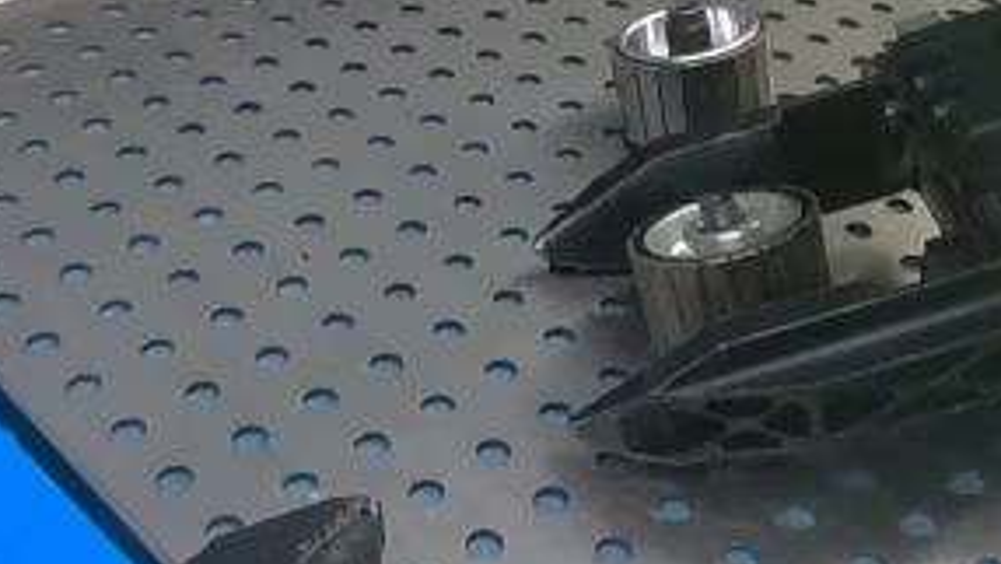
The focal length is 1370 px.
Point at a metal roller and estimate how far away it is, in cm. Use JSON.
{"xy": [726, 253], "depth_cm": 23.4}
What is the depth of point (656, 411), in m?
0.228
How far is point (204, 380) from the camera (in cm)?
24.8
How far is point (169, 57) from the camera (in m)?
0.334
